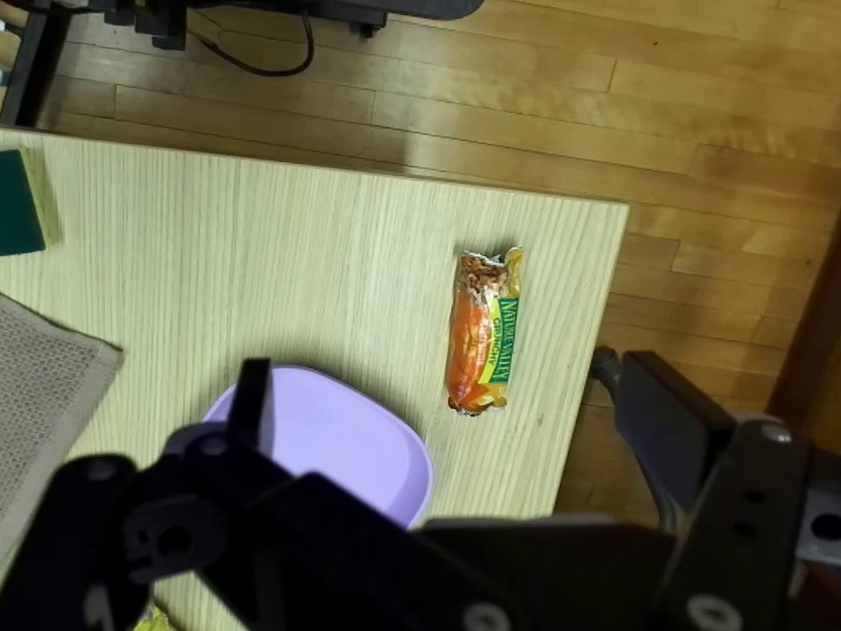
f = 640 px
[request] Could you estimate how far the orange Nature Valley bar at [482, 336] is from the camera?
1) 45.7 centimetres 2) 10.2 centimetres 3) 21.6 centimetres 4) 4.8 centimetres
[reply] 1
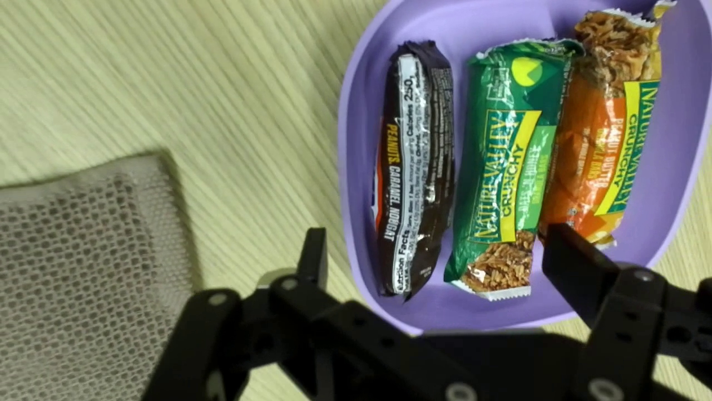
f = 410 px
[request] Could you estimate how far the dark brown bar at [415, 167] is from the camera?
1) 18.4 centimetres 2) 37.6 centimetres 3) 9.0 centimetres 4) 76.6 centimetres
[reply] 1
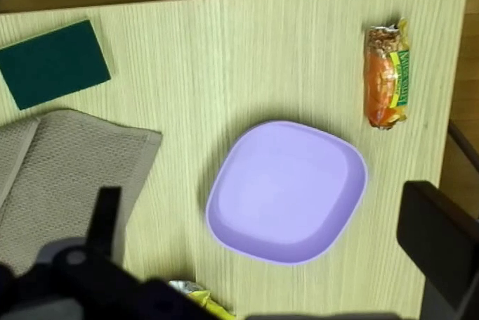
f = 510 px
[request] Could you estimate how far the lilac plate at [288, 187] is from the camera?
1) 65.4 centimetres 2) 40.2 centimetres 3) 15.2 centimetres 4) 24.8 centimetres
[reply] 1
